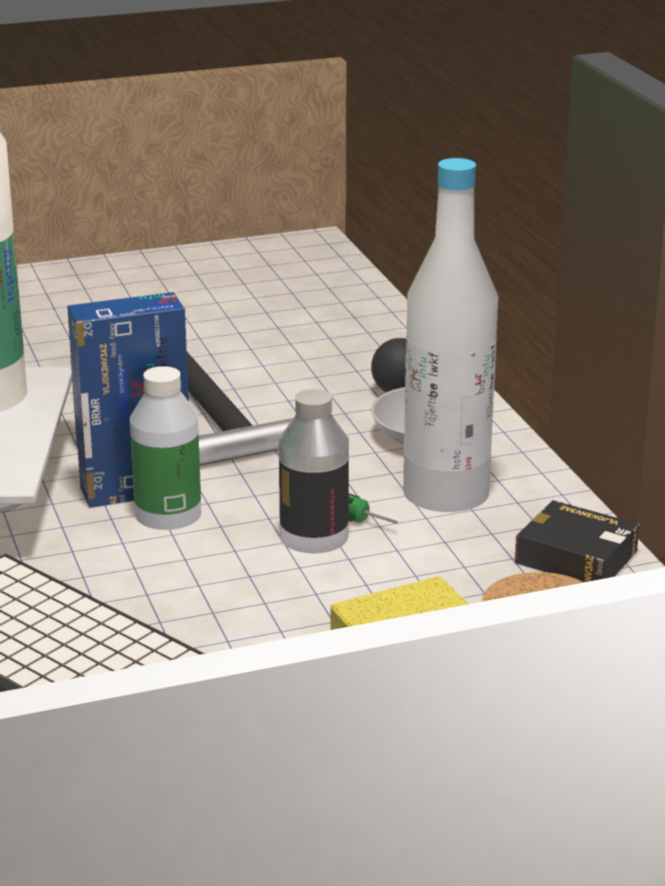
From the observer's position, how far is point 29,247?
6.835 ft

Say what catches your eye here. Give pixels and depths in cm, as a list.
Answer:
- bottle [313, 477]: 148.6 cm

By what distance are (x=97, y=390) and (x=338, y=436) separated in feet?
0.69

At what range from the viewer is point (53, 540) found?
5.047ft

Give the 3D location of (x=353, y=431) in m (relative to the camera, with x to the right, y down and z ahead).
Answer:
(0.020, -0.011, 1.717)

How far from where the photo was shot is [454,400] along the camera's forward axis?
1531 mm

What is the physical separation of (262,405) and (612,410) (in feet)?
4.03

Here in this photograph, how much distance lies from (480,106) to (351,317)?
323.1 cm

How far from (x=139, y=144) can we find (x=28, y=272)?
0.19 m

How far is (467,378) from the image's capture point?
152.4 cm

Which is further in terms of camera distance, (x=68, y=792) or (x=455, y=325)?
(x=455, y=325)

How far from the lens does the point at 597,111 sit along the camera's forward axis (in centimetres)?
277.7

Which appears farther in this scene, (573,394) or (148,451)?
(573,394)

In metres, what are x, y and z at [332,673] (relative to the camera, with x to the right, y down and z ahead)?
(0.000, 0.108, 0.854)

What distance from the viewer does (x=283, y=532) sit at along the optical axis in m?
1.53

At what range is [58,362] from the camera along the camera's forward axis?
185.4cm

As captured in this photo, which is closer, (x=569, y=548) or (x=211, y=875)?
(x=211, y=875)

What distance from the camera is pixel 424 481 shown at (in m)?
1.57
